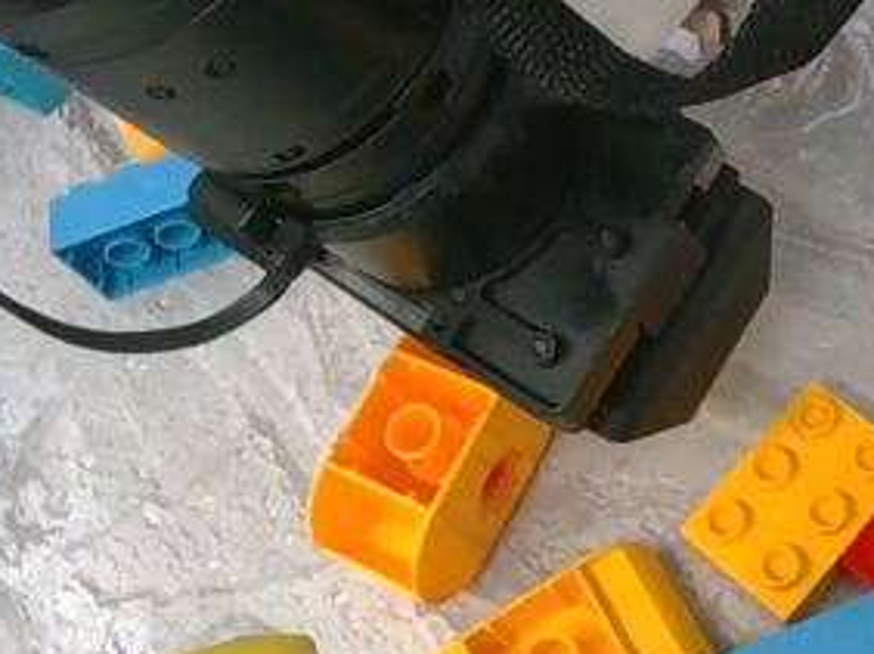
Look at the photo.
Query: Which direction, left or right, would a camera pan that heads toward the yellow plate at (801, 497)?
Result: right
Query: Was the camera aimed too far left to have the yellow plate at (801, 497) centred?
Result: yes
